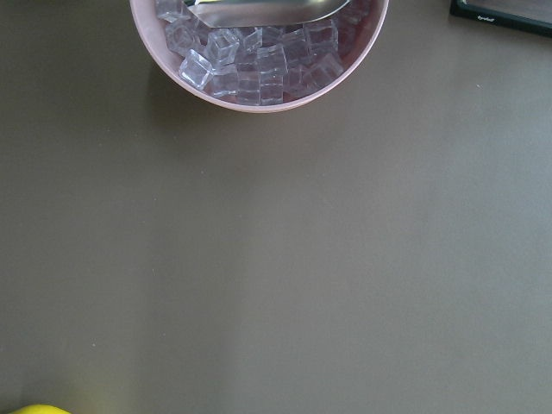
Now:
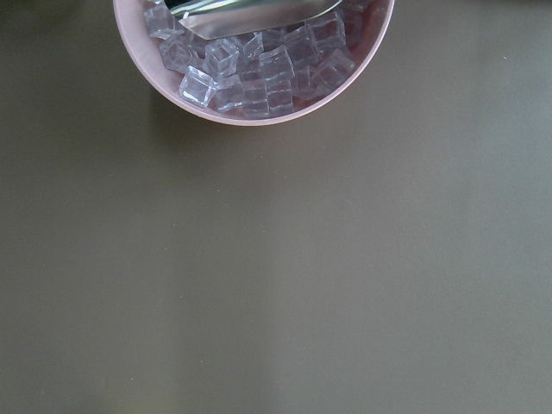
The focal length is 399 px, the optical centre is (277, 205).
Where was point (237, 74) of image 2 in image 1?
[234, 64]
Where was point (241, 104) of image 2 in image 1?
[234, 92]
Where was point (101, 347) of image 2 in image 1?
[67, 309]
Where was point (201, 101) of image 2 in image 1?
[198, 84]
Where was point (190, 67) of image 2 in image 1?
[191, 51]
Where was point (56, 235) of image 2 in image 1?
[38, 196]
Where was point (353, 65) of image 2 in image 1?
[342, 70]
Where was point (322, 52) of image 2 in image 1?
[315, 54]
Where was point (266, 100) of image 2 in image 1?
[258, 91]
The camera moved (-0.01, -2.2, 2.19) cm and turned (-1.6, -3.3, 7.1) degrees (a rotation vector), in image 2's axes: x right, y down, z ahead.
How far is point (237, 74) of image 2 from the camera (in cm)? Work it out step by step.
Same point in image 1: (234, 64)
Lens distortion: small
Without the rotation = (234, 64) rotated by (1.6, 3.3, -7.1) degrees = (239, 57)
Shift in y = 57 - 74 = -17 px
Pixels from centre = 57 - 205 = -148 px
Depth = (focal length * move down - pixels from centre * move ahead) / shift = (399 * (-2.2) - (-148) * 2.19) / (-17) = (-877.8 - (-324.12)) / (-17) = -553.68 / (-17) = 32.6 cm
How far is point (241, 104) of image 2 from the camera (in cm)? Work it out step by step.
Same point in image 1: (234, 92)
Lens distortion: small
Without the rotation = (234, 92) rotated by (1.6, 3.3, -7.1) degrees = (242, 85)
Shift in y = 85 - 104 = -19 px
Pixels from centre = 85 - 205 = -120 px
Depth = (focal length * move down - pixels from centre * move ahead) / shift = (399 * (-2.2) - (-120) * 2.19) / (-19) = (-877.8 - (-262.8)) / (-19) = -615 / (-19) = 32.4 cm
